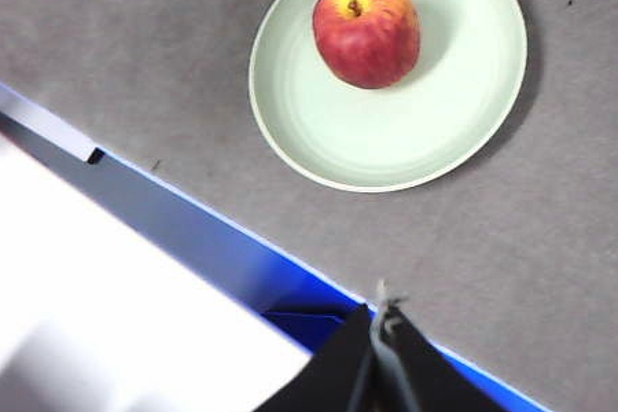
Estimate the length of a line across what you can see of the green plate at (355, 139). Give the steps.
Real span ≈ 19.9 cm
Opposite edges: (256, 115), (519, 10)
Span in pixels = √((519 − 256)² + (115 − 10)²) = 283 px
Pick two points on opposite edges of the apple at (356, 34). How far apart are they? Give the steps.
Real span ≈ 6.9 cm
Opposite edges: (317, 48), (416, 15)
Span in pixels = √((416 − 317)² + (48 − 15)²) = 104 px
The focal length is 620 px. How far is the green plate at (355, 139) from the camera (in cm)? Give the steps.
Distance from the camera = focal length × real span ÷ span in pixels = 620 × 19.9 ÷ 283 = 43.6 cm
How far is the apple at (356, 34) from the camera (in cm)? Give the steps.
Distance from the camera = focal length × real span ÷ span in pixels = 620 × 6.9 ÷ 104 = 41.1 cm
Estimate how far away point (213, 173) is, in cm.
46.8
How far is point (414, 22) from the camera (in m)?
0.414
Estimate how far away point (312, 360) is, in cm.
10.1
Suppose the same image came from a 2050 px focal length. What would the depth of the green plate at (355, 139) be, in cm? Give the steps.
Distance from the camera = focal length × real span ÷ span in pixels = 2050 × 19.9 ÷ 283 = 144.2 cm
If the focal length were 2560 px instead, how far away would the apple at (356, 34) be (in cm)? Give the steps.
Distance from the camera = focal length × real span ÷ span in pixels = 2560 × 6.9 ÷ 104 = 169.8 cm
